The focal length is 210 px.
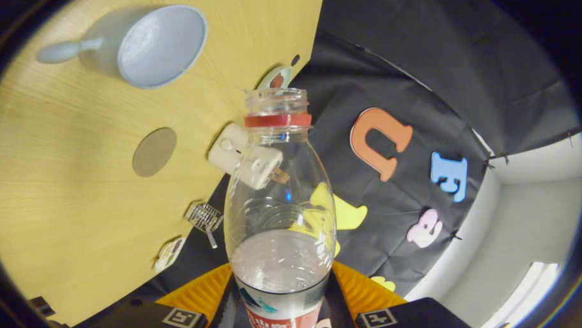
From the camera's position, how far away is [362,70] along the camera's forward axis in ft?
3.062

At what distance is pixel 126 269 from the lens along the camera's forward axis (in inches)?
14.73

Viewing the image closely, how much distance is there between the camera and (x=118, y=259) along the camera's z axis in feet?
1.069

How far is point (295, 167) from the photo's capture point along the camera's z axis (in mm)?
94

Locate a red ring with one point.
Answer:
[277, 120]

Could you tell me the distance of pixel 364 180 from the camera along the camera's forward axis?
2.965 feet

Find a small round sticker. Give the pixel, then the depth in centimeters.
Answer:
(296, 60), 67.0 centimeters

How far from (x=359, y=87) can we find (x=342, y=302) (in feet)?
3.383

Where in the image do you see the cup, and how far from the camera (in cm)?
(158, 44), 10.8 cm

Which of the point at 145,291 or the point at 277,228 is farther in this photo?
the point at 145,291

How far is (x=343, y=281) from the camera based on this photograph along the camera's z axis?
9.9 centimetres

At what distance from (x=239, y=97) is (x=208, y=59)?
0.694ft

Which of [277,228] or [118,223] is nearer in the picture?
[277,228]

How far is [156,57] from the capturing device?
0.116 meters

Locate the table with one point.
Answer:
[59, 200]

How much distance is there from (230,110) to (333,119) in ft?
1.711

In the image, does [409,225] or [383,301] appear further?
[409,225]

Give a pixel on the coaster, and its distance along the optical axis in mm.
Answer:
(154,151), 318 mm

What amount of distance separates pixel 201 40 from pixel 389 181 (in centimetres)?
98.1

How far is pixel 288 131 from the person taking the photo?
0.095m

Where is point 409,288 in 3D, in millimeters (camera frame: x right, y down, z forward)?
(775, 872, 934)

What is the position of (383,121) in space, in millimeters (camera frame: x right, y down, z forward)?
(450, -246, 934)

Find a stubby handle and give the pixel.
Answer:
(59, 51)
